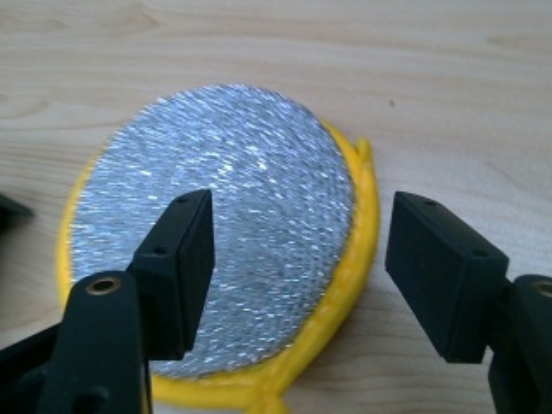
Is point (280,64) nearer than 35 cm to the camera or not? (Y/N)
Y
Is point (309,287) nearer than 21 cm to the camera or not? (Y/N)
Y
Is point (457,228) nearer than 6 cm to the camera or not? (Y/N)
N
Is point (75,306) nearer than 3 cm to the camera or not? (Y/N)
N
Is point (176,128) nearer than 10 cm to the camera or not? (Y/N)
N
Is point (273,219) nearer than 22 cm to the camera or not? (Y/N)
Y
